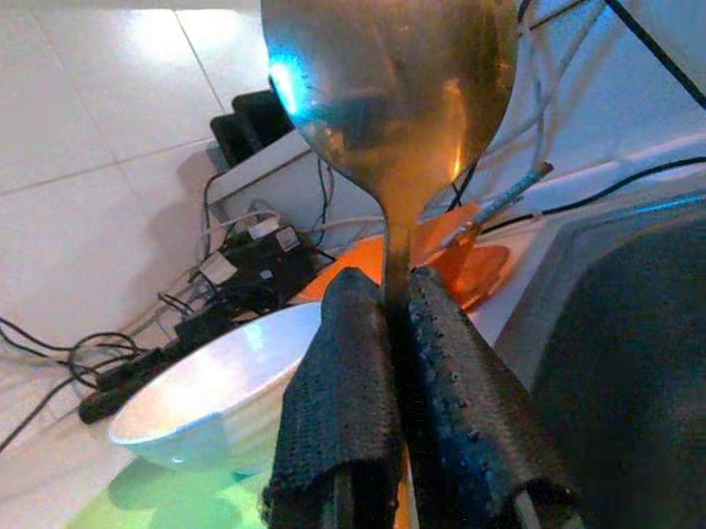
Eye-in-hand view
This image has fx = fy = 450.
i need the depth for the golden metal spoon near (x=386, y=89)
about 0.098 meters
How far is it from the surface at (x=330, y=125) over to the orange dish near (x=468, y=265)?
about 0.363 meters
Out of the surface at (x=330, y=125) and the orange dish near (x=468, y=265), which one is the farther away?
the orange dish near (x=468, y=265)
